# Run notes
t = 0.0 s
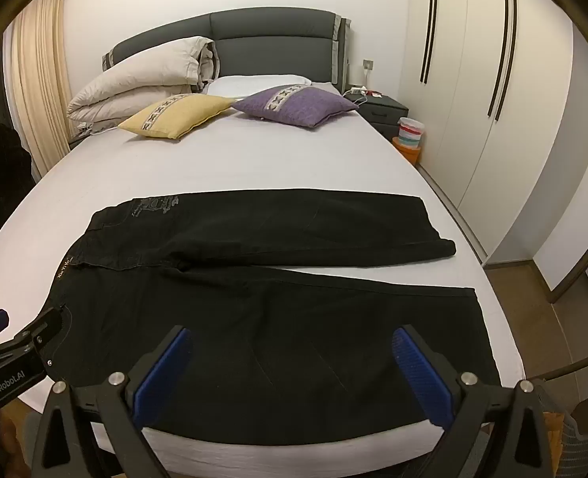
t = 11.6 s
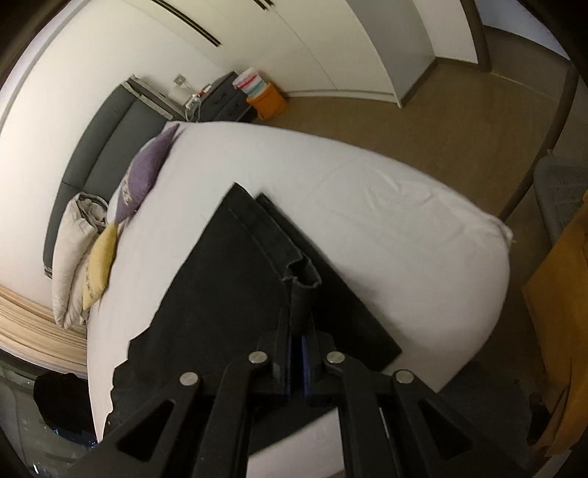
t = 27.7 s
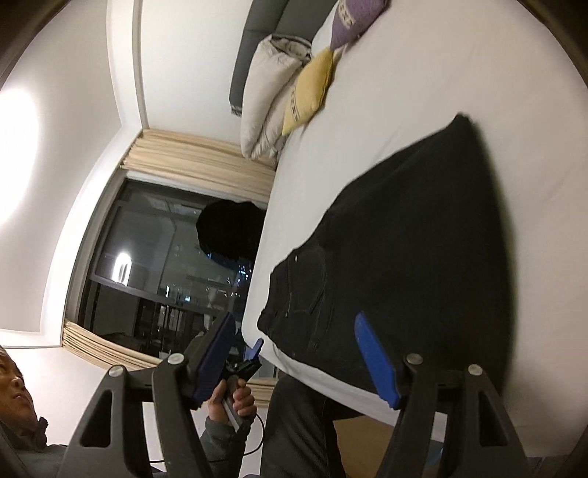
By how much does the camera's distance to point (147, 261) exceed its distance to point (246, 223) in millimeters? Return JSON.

{"estimate_mm": 375}

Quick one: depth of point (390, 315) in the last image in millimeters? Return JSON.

{"estimate_mm": 162}

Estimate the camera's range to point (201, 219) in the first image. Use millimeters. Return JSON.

{"estimate_mm": 369}

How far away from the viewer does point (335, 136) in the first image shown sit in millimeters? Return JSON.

{"estimate_mm": 783}

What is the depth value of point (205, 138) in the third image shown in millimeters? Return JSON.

{"estimate_mm": 2528}

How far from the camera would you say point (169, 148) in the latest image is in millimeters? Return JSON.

{"estimate_mm": 2312}

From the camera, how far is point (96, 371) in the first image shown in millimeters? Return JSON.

{"estimate_mm": 193}

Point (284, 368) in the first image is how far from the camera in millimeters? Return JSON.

{"estimate_mm": 227}

